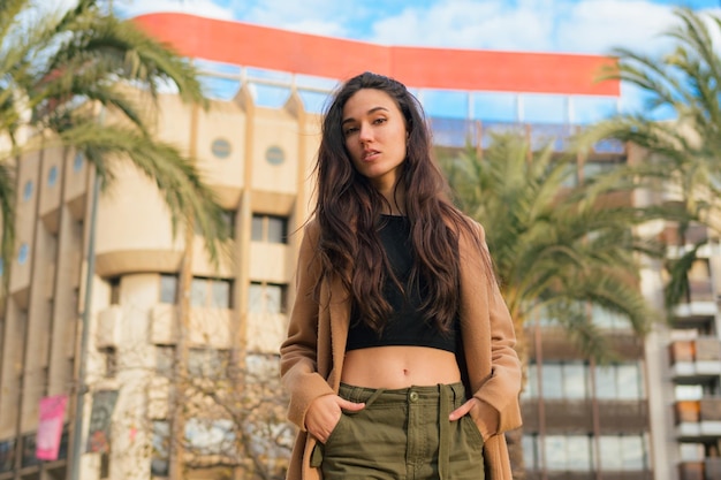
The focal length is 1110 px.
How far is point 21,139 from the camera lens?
3859 cm

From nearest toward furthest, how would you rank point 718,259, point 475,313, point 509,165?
1. point 475,313
2. point 509,165
3. point 718,259

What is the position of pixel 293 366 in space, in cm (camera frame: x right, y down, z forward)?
(-19, 36, 314)

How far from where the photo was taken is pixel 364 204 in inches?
125

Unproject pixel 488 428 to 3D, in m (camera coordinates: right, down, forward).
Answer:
(0.34, 0.51, 2.97)

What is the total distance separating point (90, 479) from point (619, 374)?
20460 mm

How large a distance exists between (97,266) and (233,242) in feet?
93.2

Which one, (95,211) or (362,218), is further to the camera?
(95,211)

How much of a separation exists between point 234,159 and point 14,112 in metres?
28.5

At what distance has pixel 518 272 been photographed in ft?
57.5

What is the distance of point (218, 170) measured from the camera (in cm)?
3878

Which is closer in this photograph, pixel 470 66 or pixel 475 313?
pixel 475 313

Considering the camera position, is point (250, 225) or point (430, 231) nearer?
point (430, 231)

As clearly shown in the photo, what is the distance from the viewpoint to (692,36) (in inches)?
648

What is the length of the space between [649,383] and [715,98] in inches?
1128

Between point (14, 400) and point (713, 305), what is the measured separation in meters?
28.0

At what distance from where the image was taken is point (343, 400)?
2.92m

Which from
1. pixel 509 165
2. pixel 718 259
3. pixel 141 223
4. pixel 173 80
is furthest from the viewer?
pixel 718 259

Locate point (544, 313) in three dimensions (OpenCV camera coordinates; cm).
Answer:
(367, 147, 2216)

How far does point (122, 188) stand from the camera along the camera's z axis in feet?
125

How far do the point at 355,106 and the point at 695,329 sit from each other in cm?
4335

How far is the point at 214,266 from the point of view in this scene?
1103 cm

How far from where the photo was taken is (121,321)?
124ft
